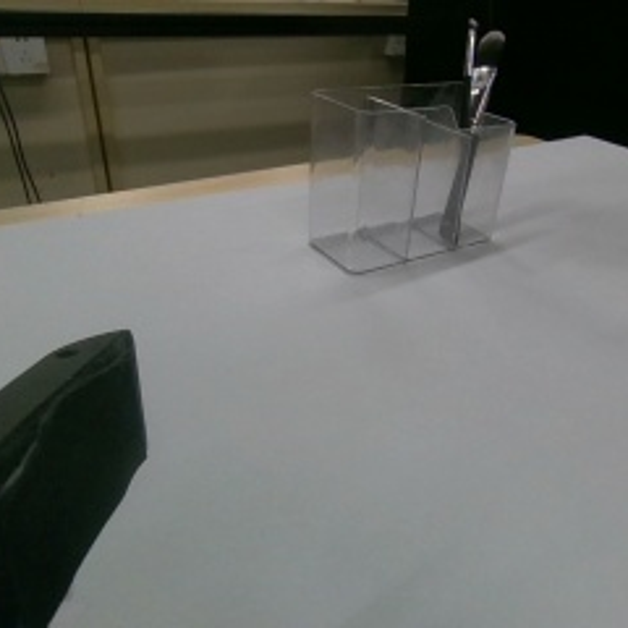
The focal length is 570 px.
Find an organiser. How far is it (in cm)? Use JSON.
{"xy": [406, 176], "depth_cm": 33.8}
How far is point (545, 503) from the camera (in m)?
0.213
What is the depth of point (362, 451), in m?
0.230
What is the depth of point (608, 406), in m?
0.263
